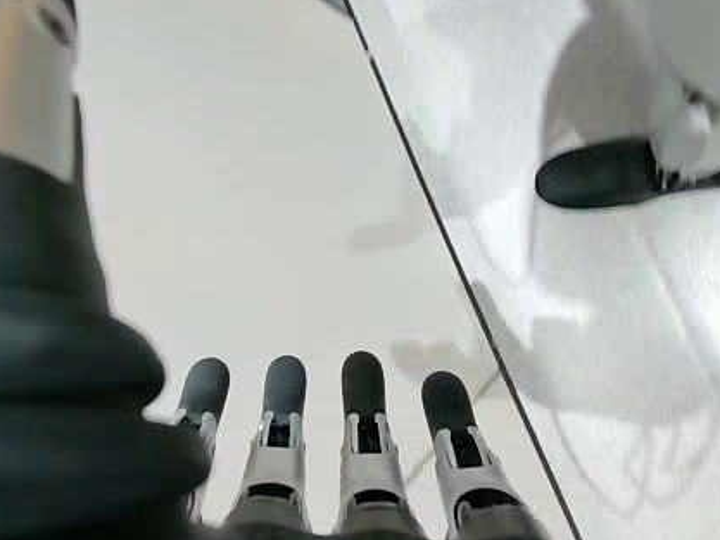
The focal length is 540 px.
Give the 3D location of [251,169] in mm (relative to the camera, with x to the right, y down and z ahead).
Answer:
(-67, -61, 323)

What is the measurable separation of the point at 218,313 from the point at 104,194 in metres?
0.075

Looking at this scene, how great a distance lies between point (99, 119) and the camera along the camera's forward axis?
9.21 inches

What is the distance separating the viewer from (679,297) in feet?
1.863

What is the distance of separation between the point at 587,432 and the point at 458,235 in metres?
0.248

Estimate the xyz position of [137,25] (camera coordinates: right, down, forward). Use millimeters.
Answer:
(-120, -132, 282)

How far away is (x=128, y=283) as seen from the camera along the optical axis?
21.4 cm

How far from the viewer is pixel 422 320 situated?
461mm

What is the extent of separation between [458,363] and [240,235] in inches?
10.57

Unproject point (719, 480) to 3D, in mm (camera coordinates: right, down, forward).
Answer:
(340, 202, 572)

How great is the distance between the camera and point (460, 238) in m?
0.627

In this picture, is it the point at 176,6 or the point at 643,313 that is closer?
the point at 176,6

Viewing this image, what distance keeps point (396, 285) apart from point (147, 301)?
0.251m

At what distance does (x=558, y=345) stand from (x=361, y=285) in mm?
316

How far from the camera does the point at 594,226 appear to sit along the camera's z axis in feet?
1.933

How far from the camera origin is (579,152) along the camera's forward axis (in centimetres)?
57.3

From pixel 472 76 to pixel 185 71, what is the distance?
39.2 centimetres

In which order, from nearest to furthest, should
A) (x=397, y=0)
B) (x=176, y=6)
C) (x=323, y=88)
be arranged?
(x=176, y=6), (x=323, y=88), (x=397, y=0)

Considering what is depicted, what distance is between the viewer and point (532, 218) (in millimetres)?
608

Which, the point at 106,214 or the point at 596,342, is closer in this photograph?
the point at 106,214

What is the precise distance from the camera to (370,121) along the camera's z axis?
0.538 m

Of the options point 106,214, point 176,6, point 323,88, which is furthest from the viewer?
point 323,88
